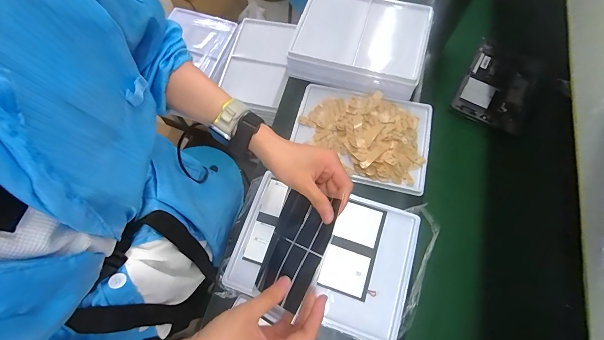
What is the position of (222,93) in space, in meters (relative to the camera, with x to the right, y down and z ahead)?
(-0.107, -0.101, 0.403)

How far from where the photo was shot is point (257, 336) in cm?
32.6

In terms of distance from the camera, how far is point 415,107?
773 millimetres

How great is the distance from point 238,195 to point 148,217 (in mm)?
329

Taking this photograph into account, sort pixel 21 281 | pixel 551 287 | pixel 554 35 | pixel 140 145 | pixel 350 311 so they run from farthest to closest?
pixel 554 35, pixel 551 287, pixel 350 311, pixel 140 145, pixel 21 281

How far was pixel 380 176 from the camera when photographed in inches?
27.82

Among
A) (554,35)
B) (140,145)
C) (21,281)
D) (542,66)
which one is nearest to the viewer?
(21,281)

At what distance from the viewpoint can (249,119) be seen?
0.385m

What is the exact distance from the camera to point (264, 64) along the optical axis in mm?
962

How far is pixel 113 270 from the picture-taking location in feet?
1.179

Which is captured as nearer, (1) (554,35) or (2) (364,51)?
(2) (364,51)

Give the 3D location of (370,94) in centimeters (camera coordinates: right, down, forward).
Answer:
(17.1, -19.0, 78.0)

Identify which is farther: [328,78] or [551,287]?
[328,78]

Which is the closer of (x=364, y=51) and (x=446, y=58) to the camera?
(x=364, y=51)

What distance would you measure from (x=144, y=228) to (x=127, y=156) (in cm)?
14.2

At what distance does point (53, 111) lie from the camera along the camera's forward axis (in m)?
0.210

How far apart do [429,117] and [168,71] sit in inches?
24.35

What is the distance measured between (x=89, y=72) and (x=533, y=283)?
31.63 inches

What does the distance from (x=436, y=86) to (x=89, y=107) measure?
1047 mm

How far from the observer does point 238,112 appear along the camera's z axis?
1.263ft

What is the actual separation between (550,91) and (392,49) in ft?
1.234

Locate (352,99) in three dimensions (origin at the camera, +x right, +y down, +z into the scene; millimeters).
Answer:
(127, -180, 784)

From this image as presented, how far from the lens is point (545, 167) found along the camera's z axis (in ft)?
2.055
